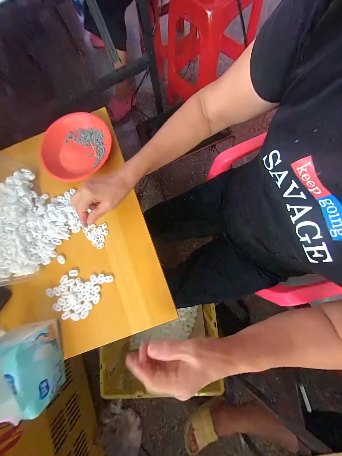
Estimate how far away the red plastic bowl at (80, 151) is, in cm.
40.6
